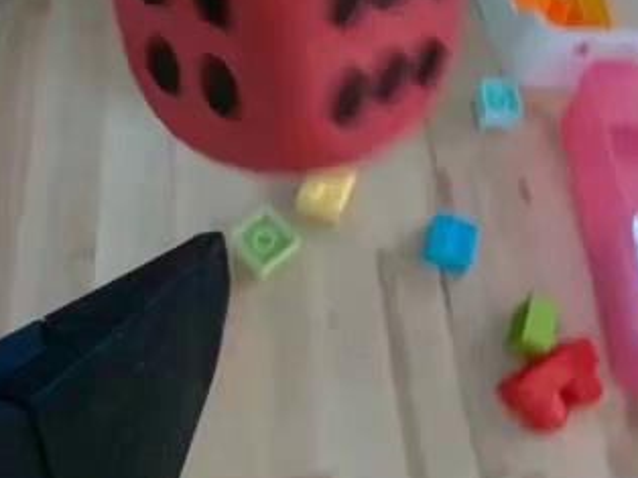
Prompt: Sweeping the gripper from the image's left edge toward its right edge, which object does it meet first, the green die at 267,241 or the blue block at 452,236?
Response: the green die

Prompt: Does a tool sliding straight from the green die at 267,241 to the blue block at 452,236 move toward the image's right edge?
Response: yes

